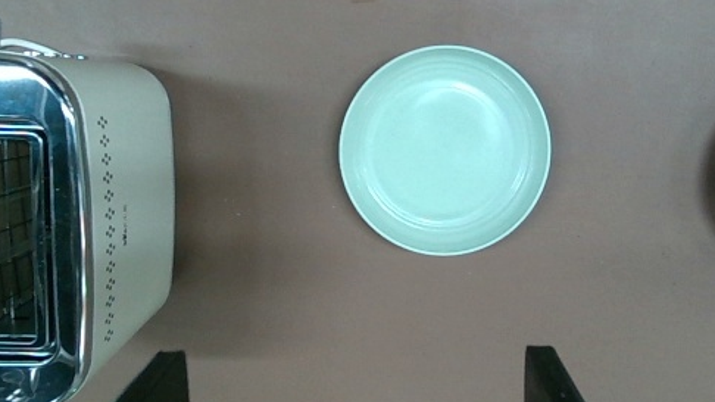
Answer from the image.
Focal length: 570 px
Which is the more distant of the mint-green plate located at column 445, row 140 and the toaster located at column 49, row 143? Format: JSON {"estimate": "mint-green plate"}
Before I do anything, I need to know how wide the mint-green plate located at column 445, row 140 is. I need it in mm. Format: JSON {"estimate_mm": 199}
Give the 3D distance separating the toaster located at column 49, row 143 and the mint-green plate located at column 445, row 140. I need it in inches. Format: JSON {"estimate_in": 13.0}
